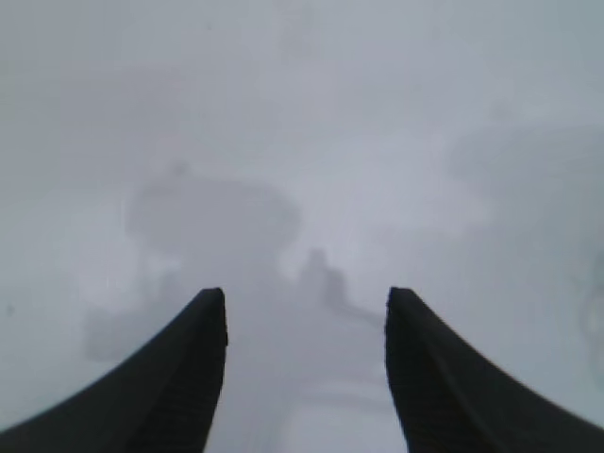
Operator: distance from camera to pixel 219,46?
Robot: 10.4 inches.
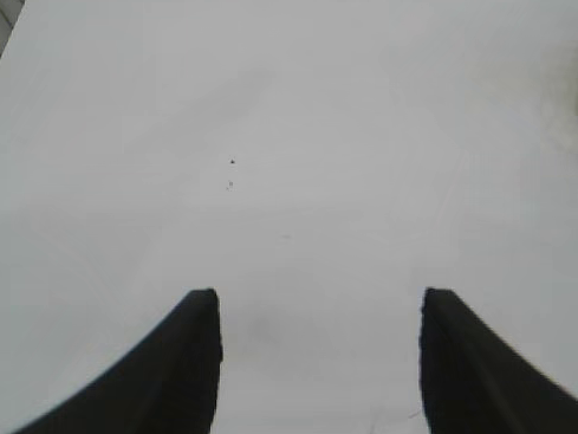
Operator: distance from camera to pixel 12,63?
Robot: 20.3 inches.
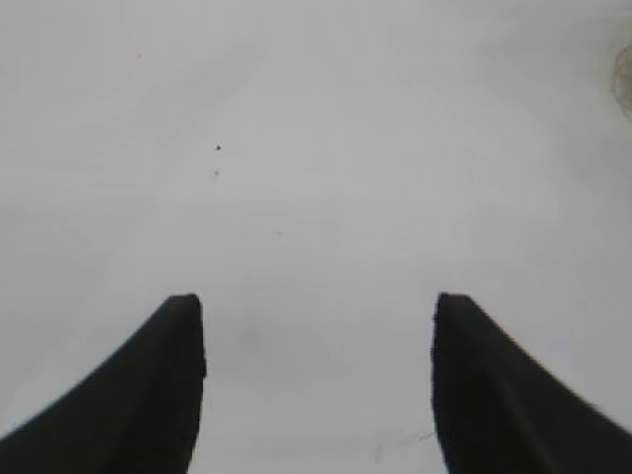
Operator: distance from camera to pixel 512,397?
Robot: 3.5 inches.
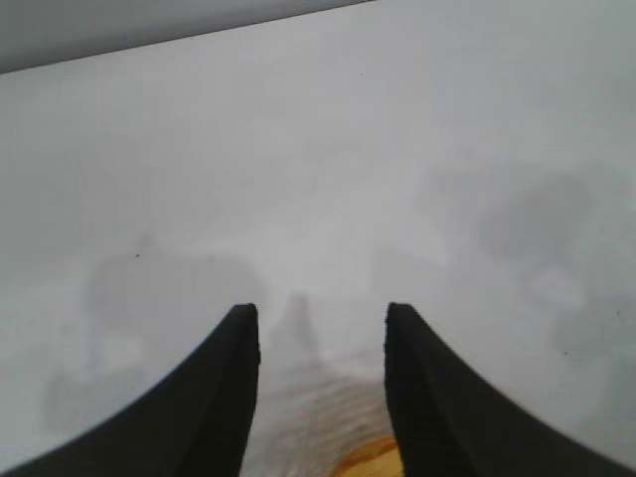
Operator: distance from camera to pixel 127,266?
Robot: 10.3 inches.
